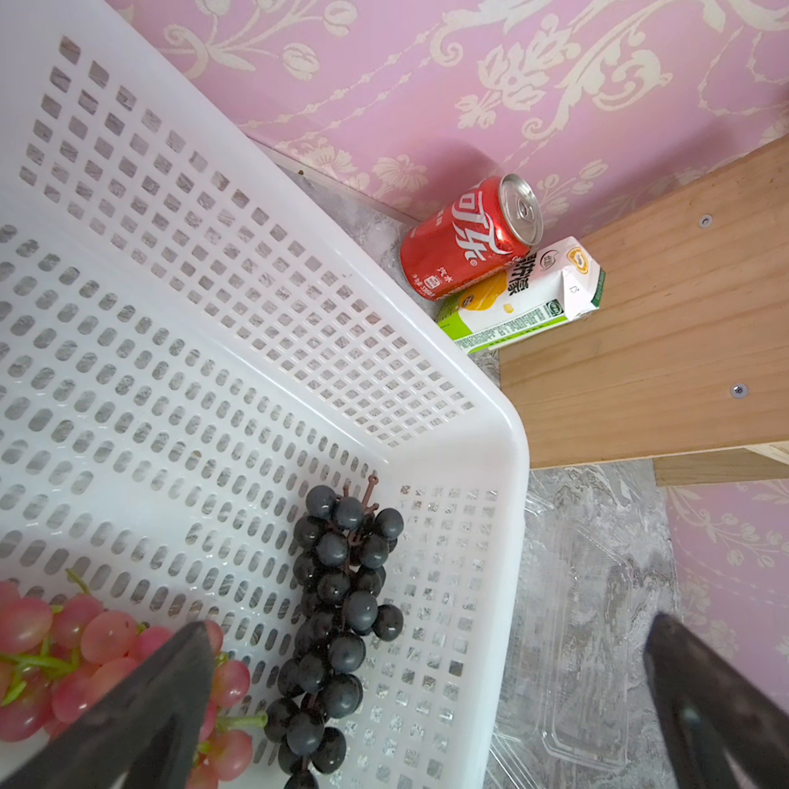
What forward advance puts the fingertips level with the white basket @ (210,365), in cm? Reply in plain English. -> Counting only the direction the gripper points, the white basket @ (210,365) is ahead of the jaw tips by 18.2 centimetres.
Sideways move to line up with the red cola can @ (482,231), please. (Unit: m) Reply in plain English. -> Relative to the jaws, the side-to-side position of the red cola can @ (482,231) is 0.038 metres to the right.
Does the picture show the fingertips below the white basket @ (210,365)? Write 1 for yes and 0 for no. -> 1.
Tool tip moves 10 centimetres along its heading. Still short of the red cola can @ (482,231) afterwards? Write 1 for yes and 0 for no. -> 1
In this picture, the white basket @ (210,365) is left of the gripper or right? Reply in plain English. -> The side of the gripper that the white basket @ (210,365) is on is the left.
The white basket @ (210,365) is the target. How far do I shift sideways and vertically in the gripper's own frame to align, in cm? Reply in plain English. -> Aligning the claw with the white basket @ (210,365) in gripper coordinates takes 13.3 centimetres to the left and 2.1 centimetres down.
